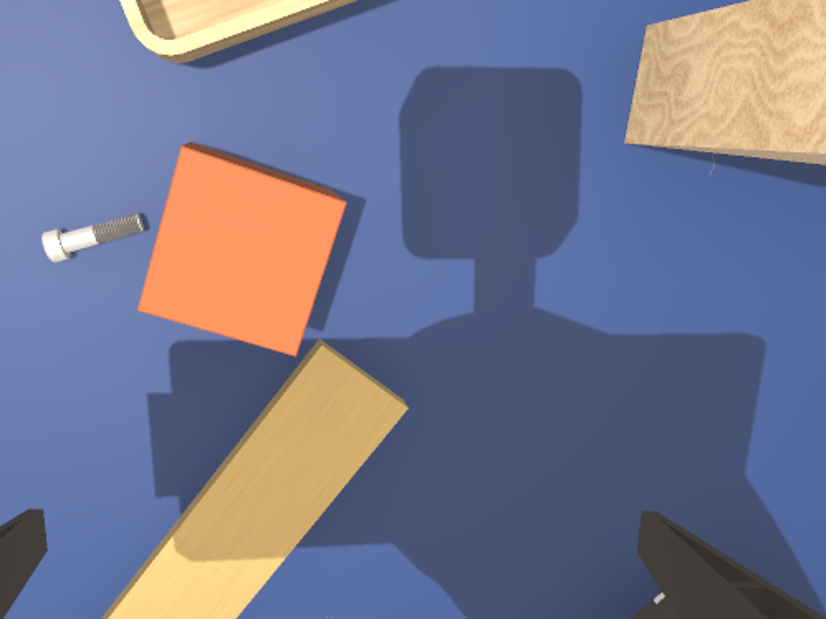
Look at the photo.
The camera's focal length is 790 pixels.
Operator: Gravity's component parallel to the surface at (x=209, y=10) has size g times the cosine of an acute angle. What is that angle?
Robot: 90 deg
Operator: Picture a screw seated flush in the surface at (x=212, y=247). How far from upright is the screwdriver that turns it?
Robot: 0 deg
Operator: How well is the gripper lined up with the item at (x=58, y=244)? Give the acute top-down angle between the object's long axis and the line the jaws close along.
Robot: 15 deg
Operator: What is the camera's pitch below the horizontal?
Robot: 73 deg
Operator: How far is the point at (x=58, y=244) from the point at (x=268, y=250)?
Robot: 6 centimeters
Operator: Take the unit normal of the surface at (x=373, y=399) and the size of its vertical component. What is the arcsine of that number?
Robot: 90 deg
